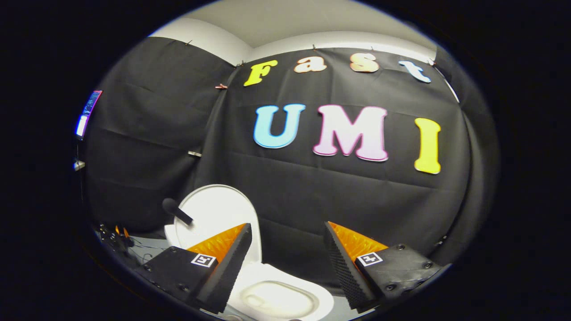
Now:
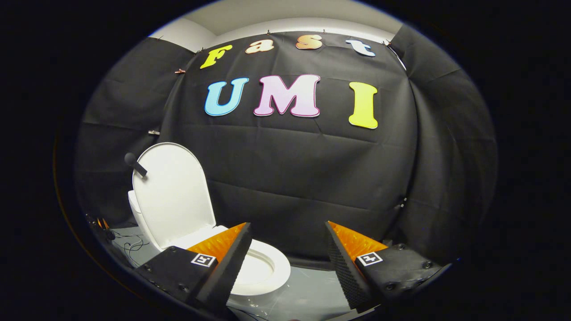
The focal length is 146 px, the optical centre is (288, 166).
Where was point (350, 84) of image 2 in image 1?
[416, 120]
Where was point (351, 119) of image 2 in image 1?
[417, 164]
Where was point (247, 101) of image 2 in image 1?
[305, 134]
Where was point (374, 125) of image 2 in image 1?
[437, 170]
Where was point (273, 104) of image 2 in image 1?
[336, 143]
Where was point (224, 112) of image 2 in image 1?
[278, 145]
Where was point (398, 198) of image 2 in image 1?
[440, 237]
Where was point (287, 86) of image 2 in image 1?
[351, 121]
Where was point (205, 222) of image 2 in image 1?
[251, 260]
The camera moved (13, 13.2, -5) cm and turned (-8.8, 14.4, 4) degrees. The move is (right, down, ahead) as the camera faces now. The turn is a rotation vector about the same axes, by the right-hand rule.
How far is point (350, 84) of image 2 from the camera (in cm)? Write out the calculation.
Same point in image 1: (416, 120)
Lens distortion: too large to triangulate
Depth by eye ≈ 63.6 cm
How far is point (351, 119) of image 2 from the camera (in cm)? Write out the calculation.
Same point in image 1: (417, 164)
Lens distortion: too large to triangulate
Depth by eye ≈ 64.6 cm
